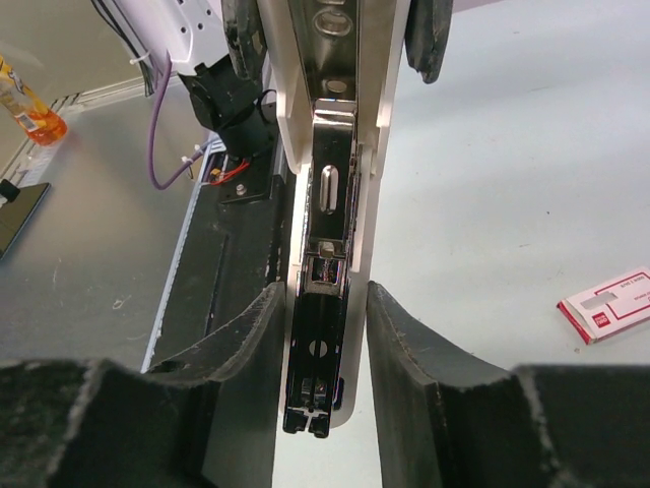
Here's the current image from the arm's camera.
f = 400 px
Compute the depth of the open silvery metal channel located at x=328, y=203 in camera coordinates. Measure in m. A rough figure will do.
0.13 metres.

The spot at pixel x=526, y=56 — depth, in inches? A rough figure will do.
21 inches.

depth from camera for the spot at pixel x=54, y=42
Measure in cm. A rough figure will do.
79 centimetres.

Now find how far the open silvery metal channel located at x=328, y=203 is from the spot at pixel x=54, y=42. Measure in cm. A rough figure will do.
96 centimetres.

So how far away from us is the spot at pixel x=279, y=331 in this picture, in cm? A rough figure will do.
12 centimetres.

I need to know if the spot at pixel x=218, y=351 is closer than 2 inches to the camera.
No.

